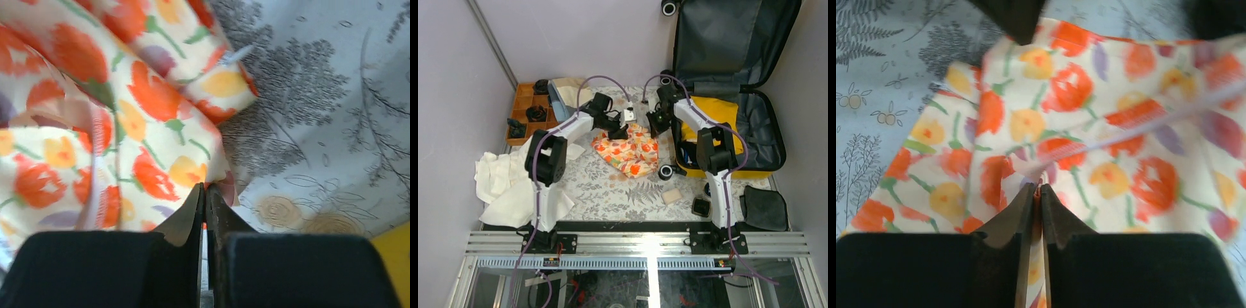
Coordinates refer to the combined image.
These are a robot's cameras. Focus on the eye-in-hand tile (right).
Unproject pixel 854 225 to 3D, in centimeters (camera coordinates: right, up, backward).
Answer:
(-13.1, -5.0, -17.3)

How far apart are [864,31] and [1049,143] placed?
201mm

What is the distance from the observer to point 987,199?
19.5cm

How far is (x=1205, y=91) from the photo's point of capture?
17.3cm

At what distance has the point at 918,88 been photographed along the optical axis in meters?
0.226

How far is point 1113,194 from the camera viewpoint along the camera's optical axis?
19.5 centimetres

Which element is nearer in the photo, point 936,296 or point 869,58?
point 936,296

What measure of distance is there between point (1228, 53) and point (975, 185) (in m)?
0.201

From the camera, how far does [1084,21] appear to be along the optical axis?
0.225 m

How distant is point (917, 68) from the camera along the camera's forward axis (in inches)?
8.93

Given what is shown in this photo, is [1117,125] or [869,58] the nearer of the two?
[1117,125]

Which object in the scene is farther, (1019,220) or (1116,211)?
(1116,211)

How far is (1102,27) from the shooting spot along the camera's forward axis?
0.736 feet

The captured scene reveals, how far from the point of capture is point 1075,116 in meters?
0.202

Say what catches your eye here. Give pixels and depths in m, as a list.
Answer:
- cloth (1092,128): 0.198 m

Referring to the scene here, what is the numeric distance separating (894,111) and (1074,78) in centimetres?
16.3

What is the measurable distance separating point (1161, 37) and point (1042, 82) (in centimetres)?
11.8

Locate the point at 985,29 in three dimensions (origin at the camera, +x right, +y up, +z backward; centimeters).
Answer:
(-5.1, 11.2, -22.7)
